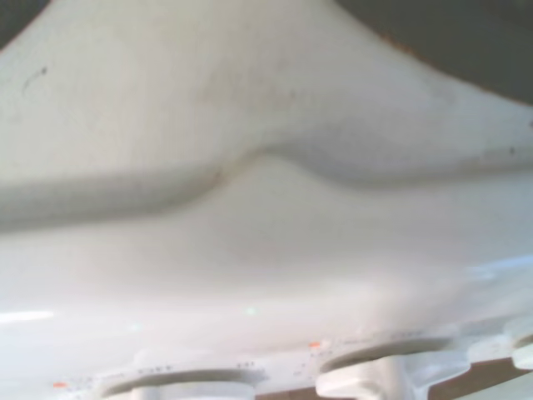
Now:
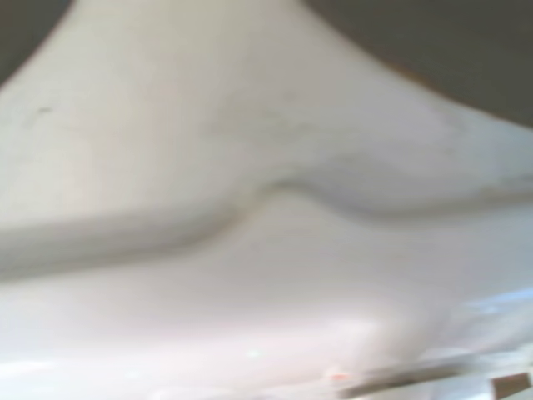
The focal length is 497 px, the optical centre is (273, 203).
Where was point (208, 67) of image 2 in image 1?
[201, 33]
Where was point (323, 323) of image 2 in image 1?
[301, 284]
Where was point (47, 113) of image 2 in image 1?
[45, 74]
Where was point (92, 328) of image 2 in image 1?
[80, 278]
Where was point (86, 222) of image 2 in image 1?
[79, 179]
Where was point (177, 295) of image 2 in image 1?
[161, 250]
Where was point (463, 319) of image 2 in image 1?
[440, 286]
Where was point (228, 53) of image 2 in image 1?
[221, 20]
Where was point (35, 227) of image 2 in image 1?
[31, 183]
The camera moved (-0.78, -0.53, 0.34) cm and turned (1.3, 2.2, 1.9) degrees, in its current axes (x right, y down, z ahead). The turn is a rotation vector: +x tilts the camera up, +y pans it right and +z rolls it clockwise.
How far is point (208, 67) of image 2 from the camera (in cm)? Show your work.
Match in image 1: (201, 33)
Lens distortion: small
Without the rotation = (201, 33) rotated by (-1.3, -2.2, -1.9) degrees = (177, 47)
Parallax in x = 177 - 208 = -31 px
Pixels from centre = 177 - 273 = -96 px
Depth = (focal length * move right - pixels from centre * move ahead) / parallax = (497 * (-0.78) - (-96) * 0.34) / (-31) = (-387.66 - (-32.64)) / (-31) = -355.02 / (-31) = 11.5 cm
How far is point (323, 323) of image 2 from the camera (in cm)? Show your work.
Match in image 1: (301, 284)
Lens distortion: small
Without the rotation = (301, 284) rotated by (-1.3, -2.2, -1.9) degrees = (285, 295)
Parallax in x = 285 - 323 = -38 px
Pixels from centre = 285 - 273 = 12 px
Depth = (focal length * move right - pixels from centre * move ahead) / parallax = (497 * (-0.78) - 12 * 0.34) / (-38) = (-387.66 - 4.08) / (-38) = -391.74 / (-38) = 10.3 cm
